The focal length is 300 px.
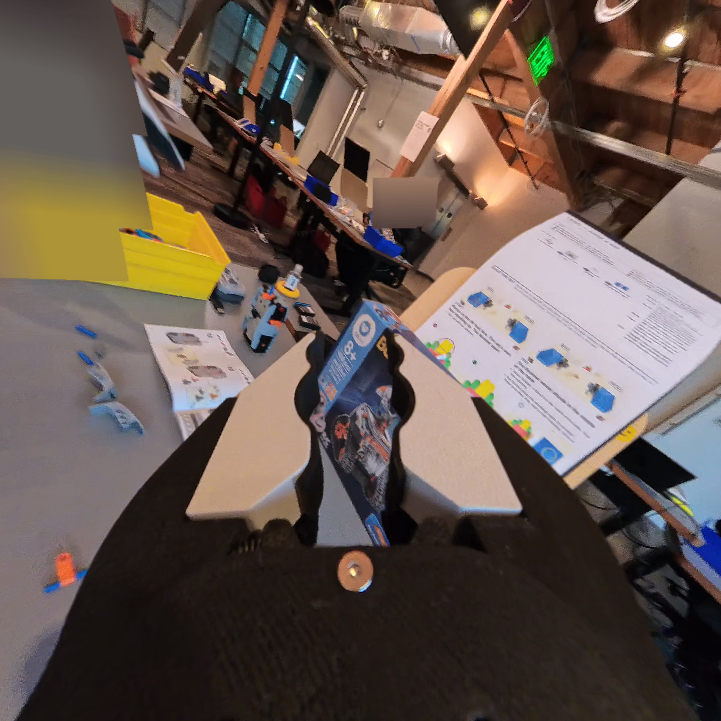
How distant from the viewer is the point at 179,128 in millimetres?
1375

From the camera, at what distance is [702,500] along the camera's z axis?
3.08 metres

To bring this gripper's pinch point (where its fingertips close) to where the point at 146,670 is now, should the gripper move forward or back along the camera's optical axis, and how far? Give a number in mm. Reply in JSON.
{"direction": "back", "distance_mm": 113}

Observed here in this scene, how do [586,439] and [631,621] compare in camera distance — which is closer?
[631,621]

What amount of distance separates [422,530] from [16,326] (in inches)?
20.87

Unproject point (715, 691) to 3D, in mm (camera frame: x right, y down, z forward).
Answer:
(1528, 1423, 1302)

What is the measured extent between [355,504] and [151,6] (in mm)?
8035

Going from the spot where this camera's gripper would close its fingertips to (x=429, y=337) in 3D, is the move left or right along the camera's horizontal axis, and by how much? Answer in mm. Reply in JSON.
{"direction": "right", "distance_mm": 114}

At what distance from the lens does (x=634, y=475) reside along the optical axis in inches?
49.73

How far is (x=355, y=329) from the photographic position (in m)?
0.45

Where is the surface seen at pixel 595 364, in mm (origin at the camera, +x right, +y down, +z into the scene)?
(310, 5, 398)

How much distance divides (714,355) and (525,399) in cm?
424.1

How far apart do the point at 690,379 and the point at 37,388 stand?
4.74m

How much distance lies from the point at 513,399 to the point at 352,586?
43.6cm

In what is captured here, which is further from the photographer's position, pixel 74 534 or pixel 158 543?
pixel 74 534

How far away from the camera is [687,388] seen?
10.424ft

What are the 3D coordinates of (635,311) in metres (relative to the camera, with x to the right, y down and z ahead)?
(0.370, -0.065, 0.406)

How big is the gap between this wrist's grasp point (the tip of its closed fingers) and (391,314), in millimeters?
305

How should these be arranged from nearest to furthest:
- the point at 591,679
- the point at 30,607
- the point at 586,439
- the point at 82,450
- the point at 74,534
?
1. the point at 591,679
2. the point at 30,607
3. the point at 74,534
4. the point at 82,450
5. the point at 586,439

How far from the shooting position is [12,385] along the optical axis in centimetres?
31.6

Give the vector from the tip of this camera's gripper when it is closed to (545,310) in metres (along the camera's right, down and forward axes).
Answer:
(0.268, -0.059, 0.283)

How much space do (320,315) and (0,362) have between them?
61.9 cm

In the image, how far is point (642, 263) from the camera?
47.2cm

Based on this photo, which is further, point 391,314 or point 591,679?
point 391,314

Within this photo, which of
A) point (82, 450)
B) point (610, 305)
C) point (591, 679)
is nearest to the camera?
point (591, 679)

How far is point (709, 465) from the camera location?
3048 mm

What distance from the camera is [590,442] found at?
1.261 ft
